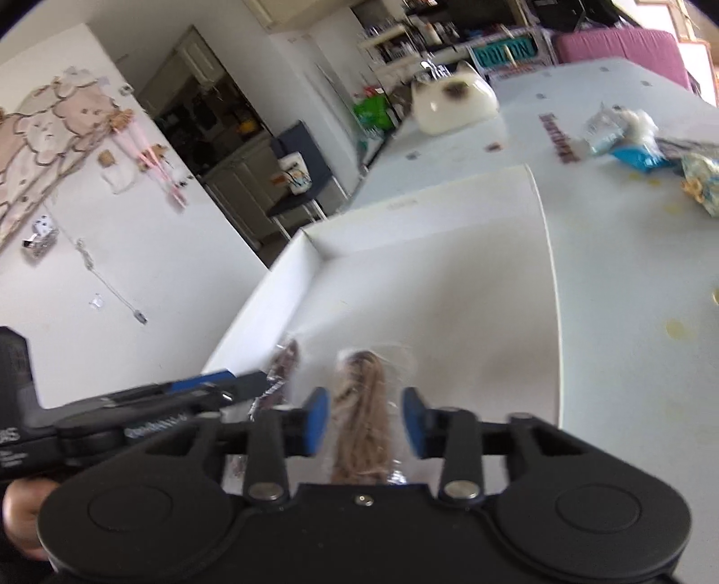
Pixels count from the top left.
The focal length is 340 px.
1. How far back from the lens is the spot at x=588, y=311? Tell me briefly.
18.5 centimetres or so.
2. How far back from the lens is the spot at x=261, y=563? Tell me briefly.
4.1 centimetres or so.
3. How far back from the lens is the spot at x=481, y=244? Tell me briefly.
28.2 centimetres or so.
